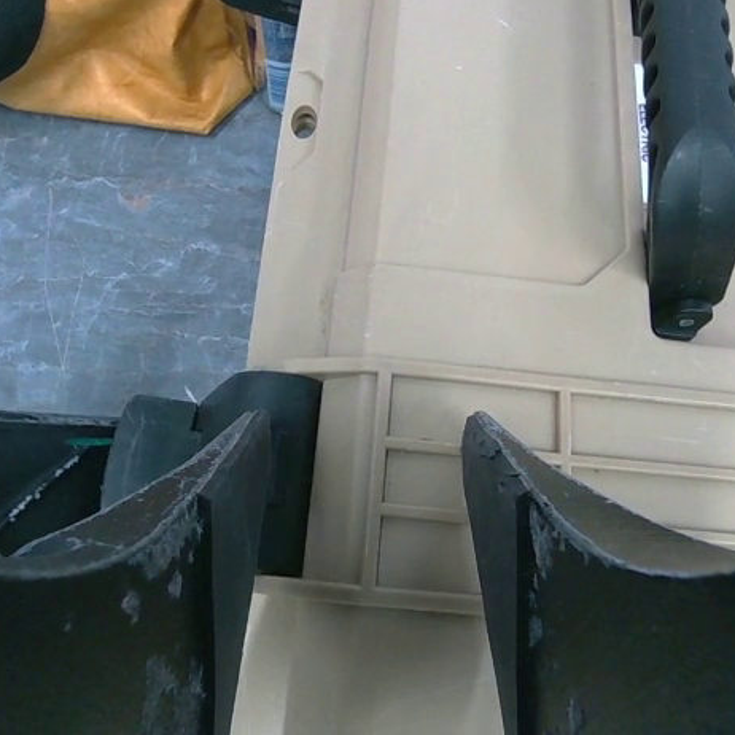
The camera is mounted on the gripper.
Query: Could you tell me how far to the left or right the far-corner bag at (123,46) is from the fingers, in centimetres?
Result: I'd say 15.3 cm to the left.
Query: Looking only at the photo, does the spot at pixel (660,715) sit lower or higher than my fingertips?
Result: In the photo, the spot at pixel (660,715) appears lower than the fingertips.
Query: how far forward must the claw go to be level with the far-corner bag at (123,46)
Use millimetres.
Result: I'd say 322 mm.
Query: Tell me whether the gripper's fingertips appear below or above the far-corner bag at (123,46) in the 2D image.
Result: The gripper's fingertips appear below the far-corner bag at (123,46) in the 2D image.
